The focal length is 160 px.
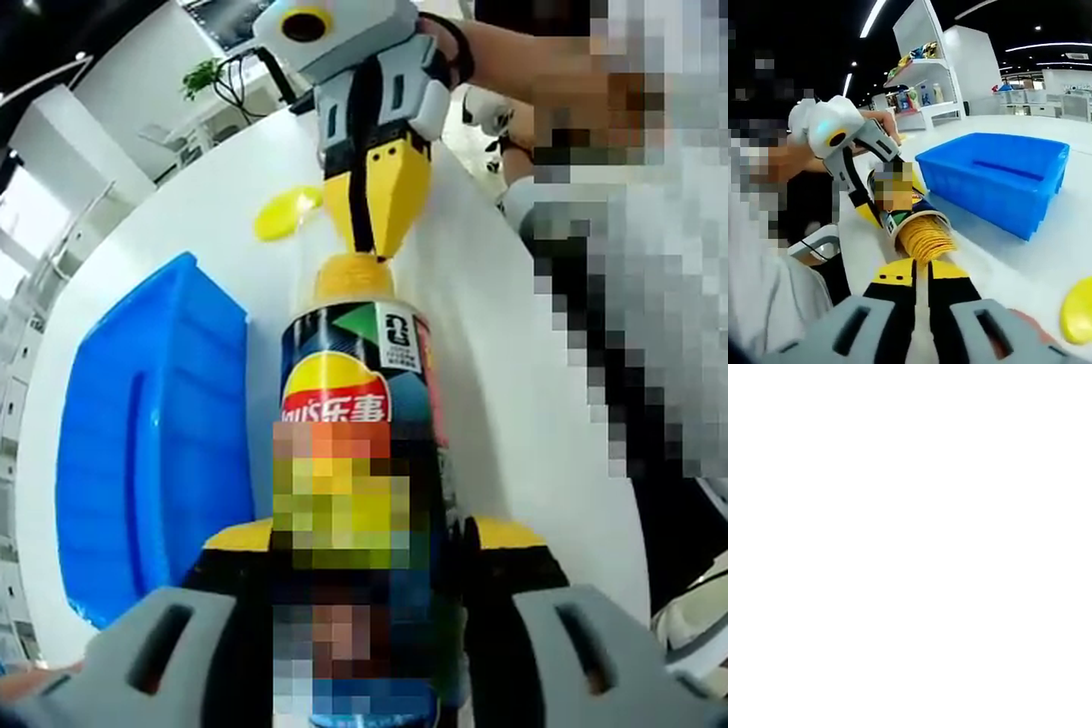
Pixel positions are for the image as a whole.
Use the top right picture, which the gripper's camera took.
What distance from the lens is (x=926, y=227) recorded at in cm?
14.7

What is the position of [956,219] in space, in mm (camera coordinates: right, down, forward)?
(66, 54, 217)

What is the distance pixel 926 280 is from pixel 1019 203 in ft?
0.407

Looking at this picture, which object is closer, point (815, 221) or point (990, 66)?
point (815, 221)

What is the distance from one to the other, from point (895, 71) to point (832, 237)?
1.424m

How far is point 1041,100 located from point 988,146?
7.645 ft

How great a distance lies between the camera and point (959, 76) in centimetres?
230.4

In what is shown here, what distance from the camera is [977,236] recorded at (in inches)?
6.93

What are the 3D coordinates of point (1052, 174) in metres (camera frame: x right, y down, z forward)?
(0.142, -0.008, 0.113)

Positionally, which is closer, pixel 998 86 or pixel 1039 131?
pixel 1039 131

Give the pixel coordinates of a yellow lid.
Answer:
(1087, 310)

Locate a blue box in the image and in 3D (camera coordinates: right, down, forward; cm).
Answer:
(996, 178), at (8.6, -0.4, 14.2)

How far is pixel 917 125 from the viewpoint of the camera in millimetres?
1138

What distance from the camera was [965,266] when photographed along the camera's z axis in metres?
0.145

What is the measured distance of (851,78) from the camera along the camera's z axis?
3.693 m

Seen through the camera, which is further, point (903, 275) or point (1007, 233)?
point (1007, 233)

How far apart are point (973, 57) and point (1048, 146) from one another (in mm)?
2965

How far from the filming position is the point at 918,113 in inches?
40.58

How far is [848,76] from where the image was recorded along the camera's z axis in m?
3.546
